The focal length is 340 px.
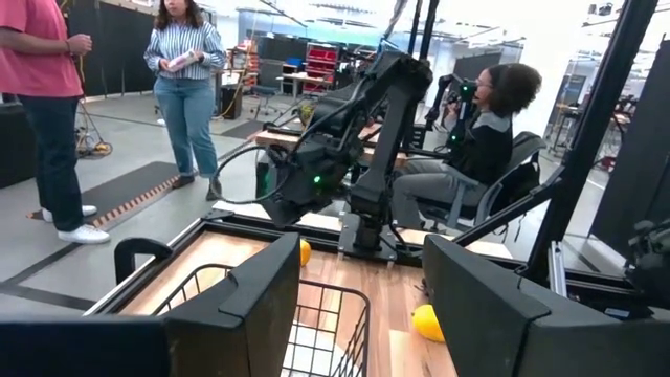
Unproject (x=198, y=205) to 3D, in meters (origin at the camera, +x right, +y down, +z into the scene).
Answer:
(-1.177, 0.123, 2.867)

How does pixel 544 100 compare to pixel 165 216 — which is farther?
pixel 544 100

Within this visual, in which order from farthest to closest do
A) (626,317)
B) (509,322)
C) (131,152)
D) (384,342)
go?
(131,152), (626,317), (384,342), (509,322)

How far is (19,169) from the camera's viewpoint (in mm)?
2792

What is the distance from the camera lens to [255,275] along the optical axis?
0.241 feet

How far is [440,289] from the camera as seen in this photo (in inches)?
3.62

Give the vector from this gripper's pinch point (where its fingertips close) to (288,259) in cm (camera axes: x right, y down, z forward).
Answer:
(-2.2, -0.2, -2.6)

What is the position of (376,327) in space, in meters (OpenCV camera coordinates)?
(0.063, 0.218, 0.542)

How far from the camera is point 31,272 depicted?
1.849m

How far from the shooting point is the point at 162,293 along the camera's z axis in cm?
54.9

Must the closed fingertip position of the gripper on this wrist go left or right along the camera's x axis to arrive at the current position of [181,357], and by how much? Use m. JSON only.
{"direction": "left", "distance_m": 0.027}

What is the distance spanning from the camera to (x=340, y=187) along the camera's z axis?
0.548 m

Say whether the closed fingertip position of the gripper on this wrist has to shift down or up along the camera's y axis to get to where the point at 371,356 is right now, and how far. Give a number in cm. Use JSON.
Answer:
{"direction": "down", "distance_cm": 21.9}

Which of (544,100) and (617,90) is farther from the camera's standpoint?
(544,100)

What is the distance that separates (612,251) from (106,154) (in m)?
4.940

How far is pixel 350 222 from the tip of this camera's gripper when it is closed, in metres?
0.711

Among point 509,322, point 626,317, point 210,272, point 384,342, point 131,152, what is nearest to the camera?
point 509,322

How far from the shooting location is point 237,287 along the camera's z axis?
0.068 m

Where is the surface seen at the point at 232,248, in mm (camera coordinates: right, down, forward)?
(-216, 119, 701)

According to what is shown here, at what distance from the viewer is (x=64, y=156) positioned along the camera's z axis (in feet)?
6.412

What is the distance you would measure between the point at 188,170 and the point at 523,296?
3.463 meters

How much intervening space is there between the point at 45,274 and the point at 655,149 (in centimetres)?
401.4

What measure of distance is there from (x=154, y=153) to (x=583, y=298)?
4240 mm

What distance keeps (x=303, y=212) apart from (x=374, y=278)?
0.741 feet

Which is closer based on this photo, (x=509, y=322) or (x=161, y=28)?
(x=509, y=322)

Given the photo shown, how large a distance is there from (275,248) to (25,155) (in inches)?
149.69

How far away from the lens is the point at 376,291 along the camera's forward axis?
2.066ft
